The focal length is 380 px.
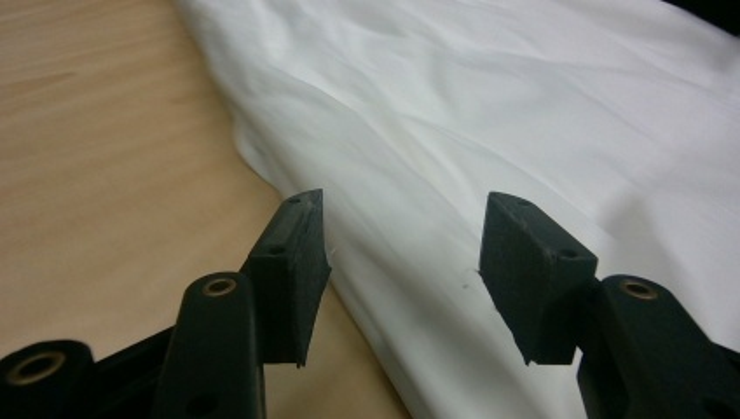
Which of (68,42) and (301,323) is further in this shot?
(68,42)

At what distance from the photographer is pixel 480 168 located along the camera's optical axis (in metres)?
0.220

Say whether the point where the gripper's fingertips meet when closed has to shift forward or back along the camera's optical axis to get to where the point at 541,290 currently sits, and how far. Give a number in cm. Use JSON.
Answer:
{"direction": "back", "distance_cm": 3.5}

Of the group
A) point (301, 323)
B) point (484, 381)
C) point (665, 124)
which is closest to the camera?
point (301, 323)

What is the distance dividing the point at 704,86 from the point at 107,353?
449 mm

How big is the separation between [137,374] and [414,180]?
157 mm

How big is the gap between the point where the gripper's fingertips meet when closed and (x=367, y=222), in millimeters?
69

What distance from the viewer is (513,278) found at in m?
0.088

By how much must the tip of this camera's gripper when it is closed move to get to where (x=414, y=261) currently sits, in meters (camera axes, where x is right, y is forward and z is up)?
(0.010, 0.058, -0.021)

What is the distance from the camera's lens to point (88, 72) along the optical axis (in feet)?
0.760

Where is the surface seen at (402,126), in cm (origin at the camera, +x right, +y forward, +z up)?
(1.9, 23.0, 5.0)

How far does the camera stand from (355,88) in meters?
0.244

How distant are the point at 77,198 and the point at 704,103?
43.3 centimetres

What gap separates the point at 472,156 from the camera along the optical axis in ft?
0.739

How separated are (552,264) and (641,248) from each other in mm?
174

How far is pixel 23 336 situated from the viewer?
0.465ft

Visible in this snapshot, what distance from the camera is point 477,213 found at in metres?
0.197

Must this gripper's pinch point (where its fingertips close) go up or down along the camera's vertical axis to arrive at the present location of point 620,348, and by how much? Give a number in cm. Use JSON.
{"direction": "down", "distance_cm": 2.0}

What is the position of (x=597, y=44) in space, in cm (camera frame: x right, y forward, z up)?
(20.4, 33.8, 14.9)

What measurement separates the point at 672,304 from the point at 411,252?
113mm

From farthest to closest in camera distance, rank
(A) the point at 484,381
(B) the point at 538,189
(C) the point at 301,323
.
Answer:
(B) the point at 538,189 → (A) the point at 484,381 → (C) the point at 301,323

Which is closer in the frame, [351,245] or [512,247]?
[512,247]

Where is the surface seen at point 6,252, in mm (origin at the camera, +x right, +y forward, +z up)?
(-154, 159, -18)

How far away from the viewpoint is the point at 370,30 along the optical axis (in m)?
0.291

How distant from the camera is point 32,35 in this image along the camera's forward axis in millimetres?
244

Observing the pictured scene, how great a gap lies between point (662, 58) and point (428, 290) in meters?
0.343

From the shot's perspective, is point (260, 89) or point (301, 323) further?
point (260, 89)
